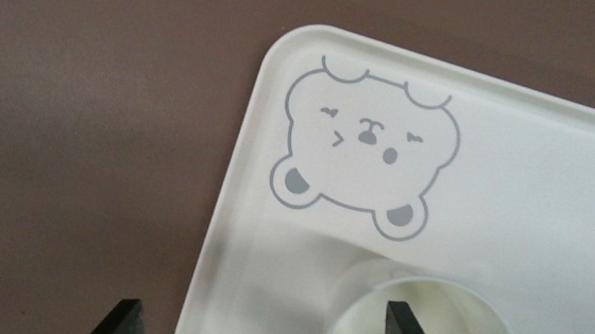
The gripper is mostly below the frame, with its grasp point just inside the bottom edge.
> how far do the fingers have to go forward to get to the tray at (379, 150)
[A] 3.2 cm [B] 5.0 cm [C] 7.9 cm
[C]
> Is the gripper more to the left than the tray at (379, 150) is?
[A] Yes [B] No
[A]
